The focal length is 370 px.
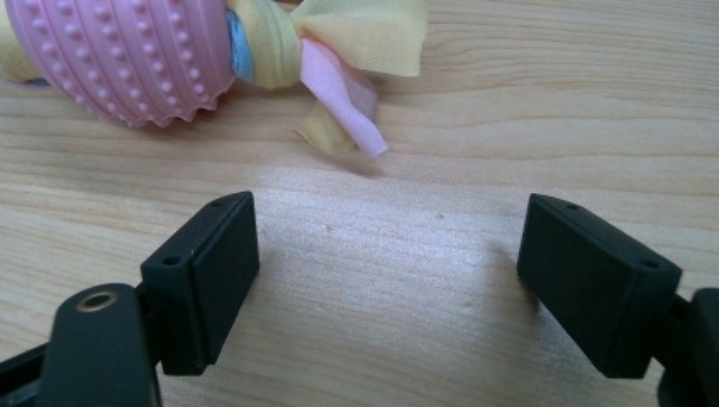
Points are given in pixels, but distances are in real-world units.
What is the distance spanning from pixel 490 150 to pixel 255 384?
0.319 ft

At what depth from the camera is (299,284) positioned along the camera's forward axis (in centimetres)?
10.0

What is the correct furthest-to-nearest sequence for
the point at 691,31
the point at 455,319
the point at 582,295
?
the point at 691,31 > the point at 455,319 > the point at 582,295

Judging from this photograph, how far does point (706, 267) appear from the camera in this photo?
10.2cm

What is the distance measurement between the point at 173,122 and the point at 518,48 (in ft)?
0.432

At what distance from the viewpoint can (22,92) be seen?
0.434 feet

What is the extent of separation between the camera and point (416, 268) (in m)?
0.102

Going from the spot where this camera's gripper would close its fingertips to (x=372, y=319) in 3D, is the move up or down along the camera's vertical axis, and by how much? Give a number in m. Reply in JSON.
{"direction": "down", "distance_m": 0.024}

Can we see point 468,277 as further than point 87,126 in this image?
No

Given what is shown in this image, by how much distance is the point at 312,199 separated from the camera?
0.112 metres

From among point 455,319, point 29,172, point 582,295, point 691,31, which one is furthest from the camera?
point 691,31

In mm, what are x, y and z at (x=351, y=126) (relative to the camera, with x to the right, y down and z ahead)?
(-2, -22, 108)

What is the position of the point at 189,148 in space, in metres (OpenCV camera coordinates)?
(-0.056, -0.018, 0.121)

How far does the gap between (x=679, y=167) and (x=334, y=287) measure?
0.117 metres

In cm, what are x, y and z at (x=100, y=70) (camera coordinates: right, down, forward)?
(-6.2, -3.2, 8.8)

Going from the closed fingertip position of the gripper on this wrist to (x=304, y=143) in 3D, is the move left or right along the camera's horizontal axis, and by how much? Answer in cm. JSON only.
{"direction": "left", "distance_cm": 2.7}

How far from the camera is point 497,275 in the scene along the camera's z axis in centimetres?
10.1

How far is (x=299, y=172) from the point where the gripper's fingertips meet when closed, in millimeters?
32

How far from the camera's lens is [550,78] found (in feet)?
0.448

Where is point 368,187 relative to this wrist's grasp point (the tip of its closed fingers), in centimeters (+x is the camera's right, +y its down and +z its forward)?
(-0.6, -1.1, 0.2)

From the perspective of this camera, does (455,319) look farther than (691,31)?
No

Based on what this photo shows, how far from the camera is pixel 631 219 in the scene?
10.9 cm

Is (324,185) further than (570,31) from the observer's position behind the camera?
No

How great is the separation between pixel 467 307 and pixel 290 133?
78mm

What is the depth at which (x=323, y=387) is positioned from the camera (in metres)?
0.088

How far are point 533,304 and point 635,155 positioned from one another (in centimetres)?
6.6

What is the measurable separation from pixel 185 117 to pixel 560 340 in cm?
12.0
